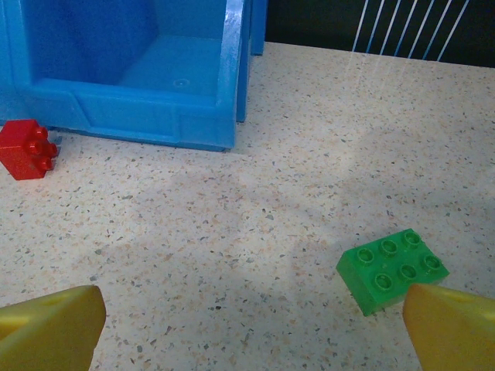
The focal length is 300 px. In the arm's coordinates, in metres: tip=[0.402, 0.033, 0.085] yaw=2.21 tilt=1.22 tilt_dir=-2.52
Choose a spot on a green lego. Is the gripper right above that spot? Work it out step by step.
Green lego: at (379, 270)
Spot straight below the gripper: (245, 364)
Error right in the image ≈ 0.072 m
Error up in the image ≈ 0.041 m
Image right, in the arm's axes = (cos(yaw), sin(yaw)) = (cos(2.21), sin(2.21)) = (-0.597, 0.803)
Image up, in the arm's axes = (-sin(yaw), cos(yaw)) = (-0.803, -0.597)
Move = error right · image right + error up · image up = 0.072 · (-0.597, 0.803) + 0.041 · (-0.803, -0.597) = (-0.076, 0.033) m
New position = tip + move = (0.402, 0.033) + (-0.076, 0.033) = (0.326, 0.066) m
Length of the move = √((-0.076)² + 0.033²) = 0.083 m
Lined up (within 0.02 m)? 0.083 ≥ 0.02, so no
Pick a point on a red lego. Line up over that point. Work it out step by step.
Red lego: at (26, 150)
Spot straight below the gripper: (245, 364)
Error right in the image ≈ -0.152 m
Error up in the image ≈ 0.122 m
Image right, in the arm's axes = (cos(yaw), sin(yaw)) = (cos(2.21), sin(2.21)) = (-0.597, 0.803)
Image up, in the arm's axes = (-sin(yaw), cos(yaw)) = (-0.803, -0.597)
Move = error right · image right + error up · image up = -0.152 · (-0.597, 0.803) + 0.122 · (-0.803, -0.597) = (-0.007, -0.195) m
New position = tip + move = (0.402, 0.033) + (-0.007, -0.195) = (0.395, -0.162) m
Length of the move = √((-0.007)² + (-0.195)²) = 0.195 m
Already lined up (within 0.02 m)? 0.195 ≥ 0.02, so no
